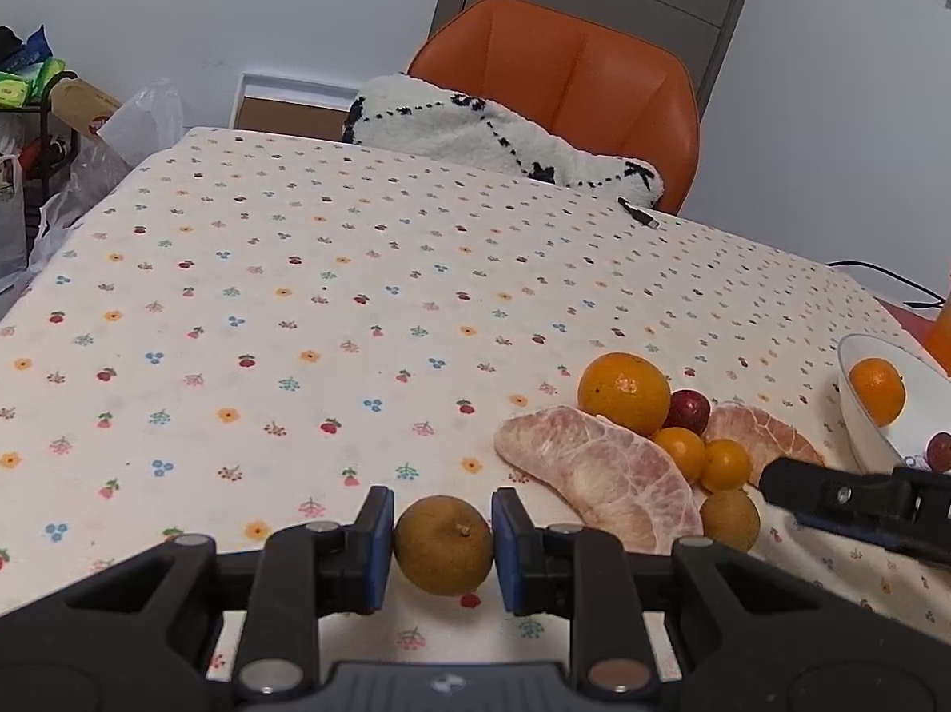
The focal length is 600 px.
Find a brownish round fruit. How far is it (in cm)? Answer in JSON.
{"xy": [441, 532], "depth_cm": 13.3}
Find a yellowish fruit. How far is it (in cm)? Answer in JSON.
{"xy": [622, 387], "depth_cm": 22.7}
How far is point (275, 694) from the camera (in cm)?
5.7
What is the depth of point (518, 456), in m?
0.214
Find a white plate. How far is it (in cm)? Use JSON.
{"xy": [938, 406], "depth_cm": 32.4}
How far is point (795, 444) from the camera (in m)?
0.243
